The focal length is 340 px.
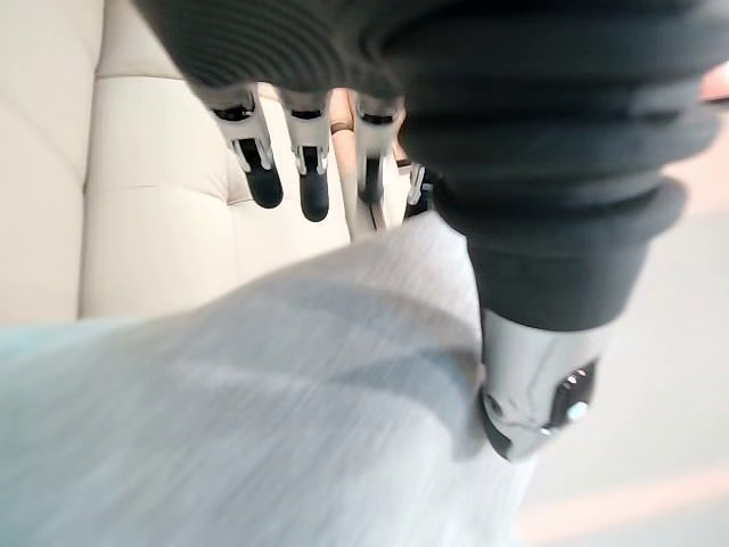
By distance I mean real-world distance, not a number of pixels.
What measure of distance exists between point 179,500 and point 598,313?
118 mm

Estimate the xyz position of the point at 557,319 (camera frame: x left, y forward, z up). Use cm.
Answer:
(-4.0, 7.5, -0.8)

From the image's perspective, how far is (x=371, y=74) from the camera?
2.73 inches

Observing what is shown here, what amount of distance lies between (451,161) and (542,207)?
0.02 metres

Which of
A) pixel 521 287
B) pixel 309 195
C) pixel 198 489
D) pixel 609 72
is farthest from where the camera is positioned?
pixel 309 195

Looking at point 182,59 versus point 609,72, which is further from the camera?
point 182,59

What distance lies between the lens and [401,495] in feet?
0.32

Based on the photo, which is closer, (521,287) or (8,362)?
(521,287)

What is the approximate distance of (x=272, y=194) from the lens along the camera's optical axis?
17.2 cm

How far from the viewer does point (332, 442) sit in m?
0.10

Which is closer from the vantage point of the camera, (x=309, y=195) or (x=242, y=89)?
(x=242, y=89)

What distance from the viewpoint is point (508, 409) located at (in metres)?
0.10

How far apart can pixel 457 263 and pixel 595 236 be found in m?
0.05

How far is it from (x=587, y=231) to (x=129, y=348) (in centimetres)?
14.2

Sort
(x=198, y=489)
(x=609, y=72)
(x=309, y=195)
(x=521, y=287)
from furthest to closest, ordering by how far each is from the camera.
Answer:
(x=309, y=195) > (x=198, y=489) > (x=521, y=287) > (x=609, y=72)

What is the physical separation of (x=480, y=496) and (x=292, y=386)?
0.232 ft

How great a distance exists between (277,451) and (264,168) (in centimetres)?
11.7

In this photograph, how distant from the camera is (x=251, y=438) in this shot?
101 mm

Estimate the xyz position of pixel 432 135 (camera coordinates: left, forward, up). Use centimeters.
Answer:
(-1.0, 6.0, 2.6)

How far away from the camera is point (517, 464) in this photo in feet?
0.38

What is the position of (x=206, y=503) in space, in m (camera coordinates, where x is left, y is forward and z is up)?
(0.046, 0.094, -0.060)

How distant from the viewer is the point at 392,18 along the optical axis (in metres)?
0.05

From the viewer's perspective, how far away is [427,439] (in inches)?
4.03
